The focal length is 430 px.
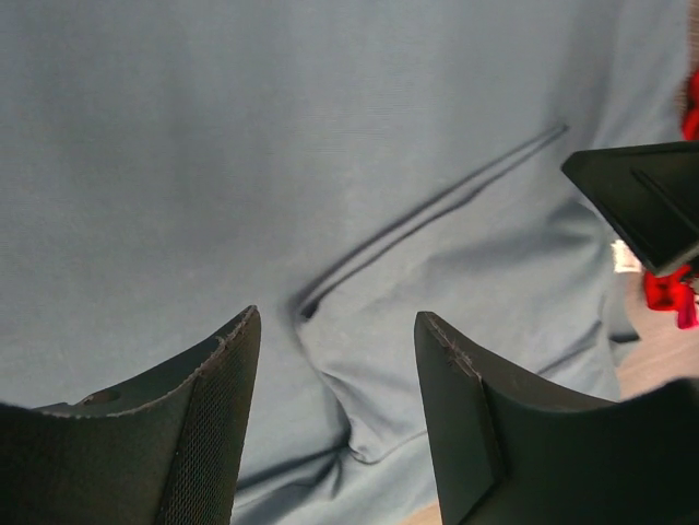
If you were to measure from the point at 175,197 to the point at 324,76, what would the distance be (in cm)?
7.6

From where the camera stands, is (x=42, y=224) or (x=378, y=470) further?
(x=378, y=470)

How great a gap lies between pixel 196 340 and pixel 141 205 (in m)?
0.06

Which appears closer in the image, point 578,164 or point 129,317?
point 129,317

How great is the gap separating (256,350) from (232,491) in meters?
0.04

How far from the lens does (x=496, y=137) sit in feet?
0.74

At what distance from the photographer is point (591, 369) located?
363 mm

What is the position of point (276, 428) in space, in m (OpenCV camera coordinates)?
(-0.038, 0.083, 0.219)

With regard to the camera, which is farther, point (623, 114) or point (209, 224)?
point (623, 114)

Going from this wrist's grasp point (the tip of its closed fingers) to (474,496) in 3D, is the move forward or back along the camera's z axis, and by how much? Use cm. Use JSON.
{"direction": "back", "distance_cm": 6.5}

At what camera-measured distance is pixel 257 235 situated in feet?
0.59

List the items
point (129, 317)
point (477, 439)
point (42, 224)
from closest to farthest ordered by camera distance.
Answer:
point (477, 439)
point (42, 224)
point (129, 317)

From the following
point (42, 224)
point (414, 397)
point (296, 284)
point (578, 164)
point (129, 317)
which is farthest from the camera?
point (414, 397)

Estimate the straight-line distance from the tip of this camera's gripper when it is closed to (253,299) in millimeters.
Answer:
56

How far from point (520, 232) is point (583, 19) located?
119 millimetres

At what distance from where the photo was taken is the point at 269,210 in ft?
0.59

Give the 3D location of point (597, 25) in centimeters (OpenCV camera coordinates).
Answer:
(13.7, -13.2, 23.4)

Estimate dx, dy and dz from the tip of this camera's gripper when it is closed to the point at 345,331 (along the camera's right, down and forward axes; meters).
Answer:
(0.001, 0.016, 0.070)

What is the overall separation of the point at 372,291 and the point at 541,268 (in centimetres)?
13.1

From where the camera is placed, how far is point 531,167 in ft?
0.81

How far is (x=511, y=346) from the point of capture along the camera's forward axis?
295 millimetres

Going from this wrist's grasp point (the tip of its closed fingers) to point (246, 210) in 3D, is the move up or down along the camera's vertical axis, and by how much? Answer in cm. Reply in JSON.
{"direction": "up", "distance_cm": 4.0}

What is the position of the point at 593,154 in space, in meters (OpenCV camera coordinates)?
(0.124, -0.056, 0.218)

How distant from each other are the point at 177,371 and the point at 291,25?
132mm

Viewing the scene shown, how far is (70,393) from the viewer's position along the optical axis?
0.17 metres

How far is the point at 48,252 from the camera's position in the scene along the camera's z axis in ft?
0.48

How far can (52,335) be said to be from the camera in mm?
156
